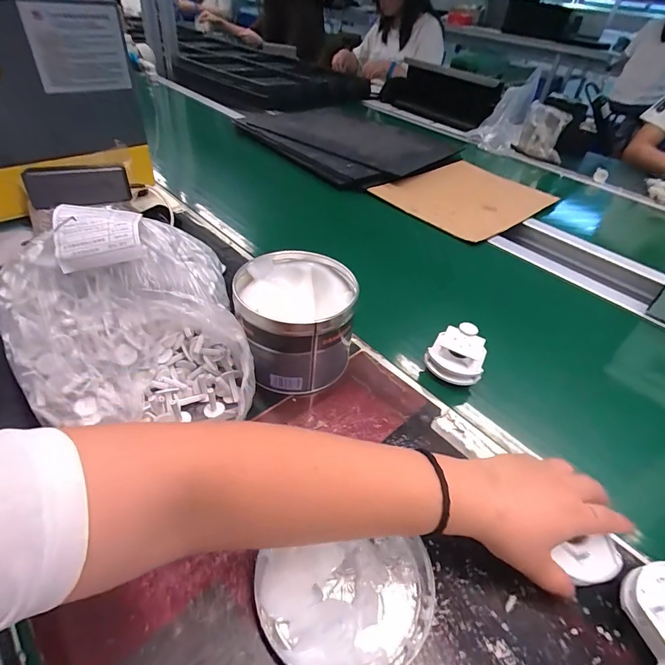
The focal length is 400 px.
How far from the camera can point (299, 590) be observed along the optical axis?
28.6 cm

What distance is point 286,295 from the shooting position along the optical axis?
461 millimetres

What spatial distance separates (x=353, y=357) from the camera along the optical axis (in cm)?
48.3

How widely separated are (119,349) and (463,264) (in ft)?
2.129

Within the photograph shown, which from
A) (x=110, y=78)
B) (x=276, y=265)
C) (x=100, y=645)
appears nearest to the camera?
(x=100, y=645)

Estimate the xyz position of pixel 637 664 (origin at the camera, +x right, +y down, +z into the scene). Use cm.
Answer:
(21.3, 23.2, 27.9)

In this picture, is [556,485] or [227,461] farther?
[556,485]

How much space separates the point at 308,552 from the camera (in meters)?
0.303

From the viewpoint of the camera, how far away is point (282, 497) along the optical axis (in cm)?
23.3

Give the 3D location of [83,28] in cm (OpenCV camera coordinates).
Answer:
(-35.1, -42.9, 56.3)

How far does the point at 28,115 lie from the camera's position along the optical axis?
631mm

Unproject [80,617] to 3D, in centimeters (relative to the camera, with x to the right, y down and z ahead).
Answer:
(-17.3, 19.5, 27.3)

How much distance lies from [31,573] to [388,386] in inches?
13.47

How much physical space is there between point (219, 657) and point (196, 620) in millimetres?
27

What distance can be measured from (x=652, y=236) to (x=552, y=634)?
5.426 feet

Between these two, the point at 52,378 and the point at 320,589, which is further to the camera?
the point at 52,378

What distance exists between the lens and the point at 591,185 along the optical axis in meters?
1.119

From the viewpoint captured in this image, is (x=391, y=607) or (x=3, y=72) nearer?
(x=391, y=607)

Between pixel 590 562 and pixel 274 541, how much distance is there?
0.238m

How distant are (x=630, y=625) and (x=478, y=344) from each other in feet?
0.873

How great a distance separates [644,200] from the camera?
1039mm

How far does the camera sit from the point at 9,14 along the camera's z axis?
0.517 m

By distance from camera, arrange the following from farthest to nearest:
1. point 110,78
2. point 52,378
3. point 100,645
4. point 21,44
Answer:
point 110,78, point 21,44, point 52,378, point 100,645
